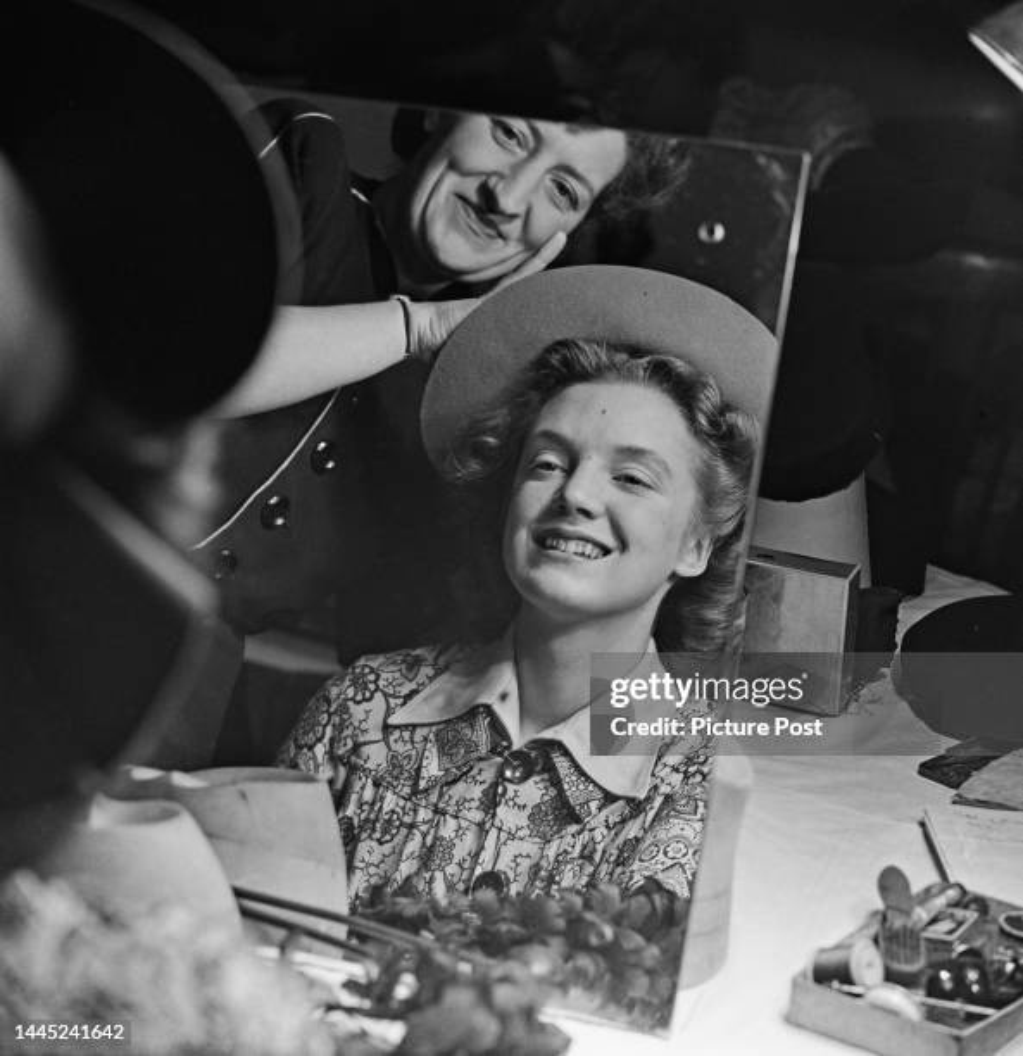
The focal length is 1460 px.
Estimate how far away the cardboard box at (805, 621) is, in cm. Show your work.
Opposite edges: (798, 555), (798, 712)
Physical size: about 18.0 cm
Size in pixels = 712 - 555 = 157 px
Depth = focal length * physical size / size in pixels = 1460 * 18.0 / 157 = 167.4 cm
